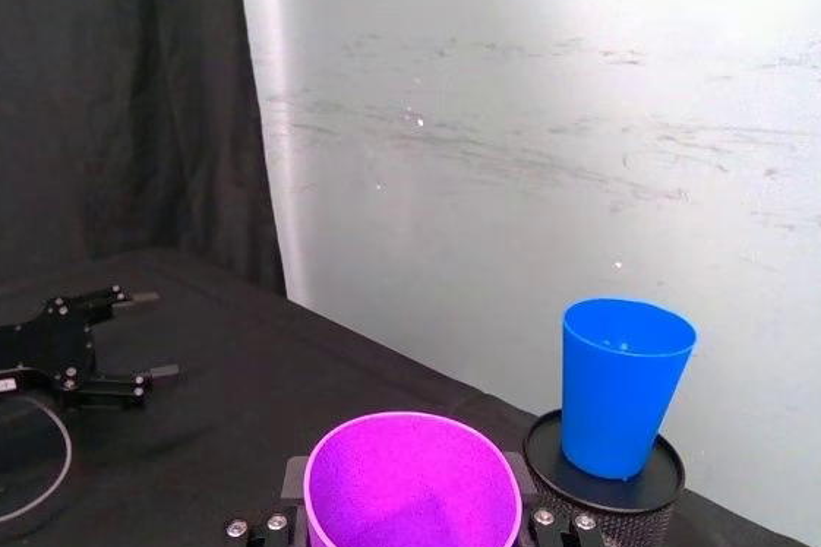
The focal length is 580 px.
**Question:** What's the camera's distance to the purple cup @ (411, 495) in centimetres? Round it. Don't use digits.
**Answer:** Seventeen centimetres.

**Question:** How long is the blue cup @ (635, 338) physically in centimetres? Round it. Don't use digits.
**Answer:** Ten centimetres.

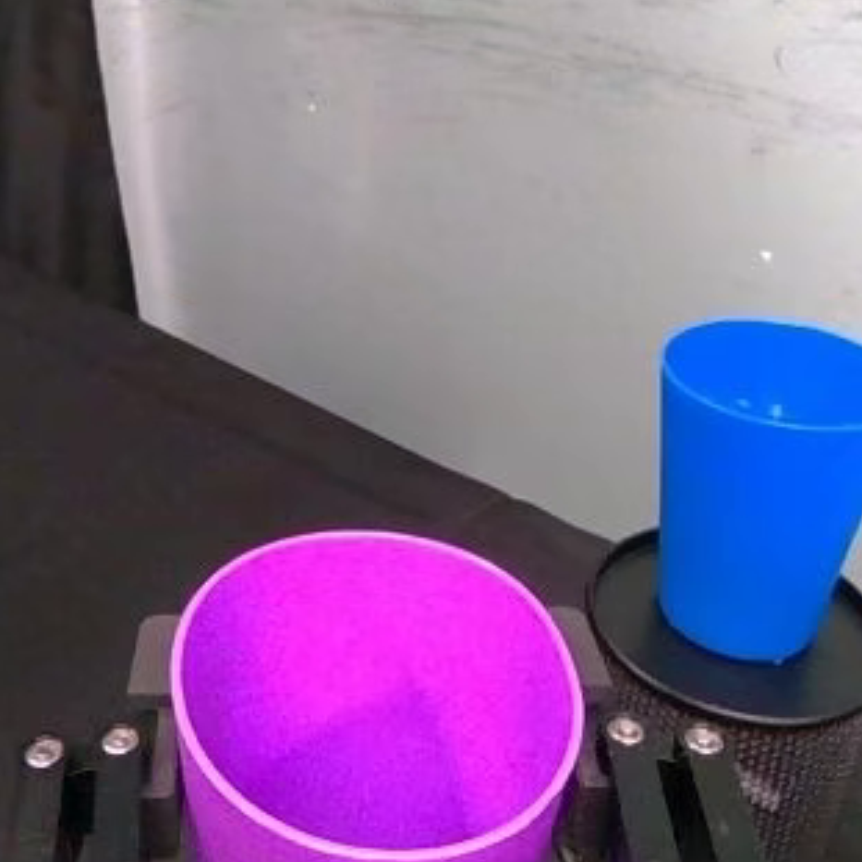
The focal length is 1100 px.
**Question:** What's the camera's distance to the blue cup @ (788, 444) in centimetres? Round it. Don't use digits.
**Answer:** Twenty-seven centimetres.

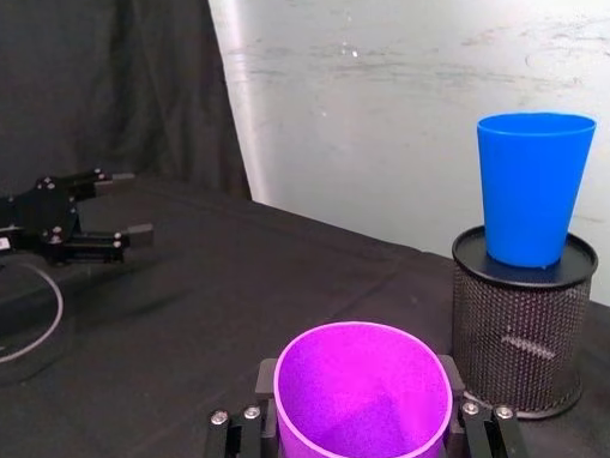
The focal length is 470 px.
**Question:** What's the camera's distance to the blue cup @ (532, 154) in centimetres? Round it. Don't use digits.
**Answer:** Twenty-four centimetres.

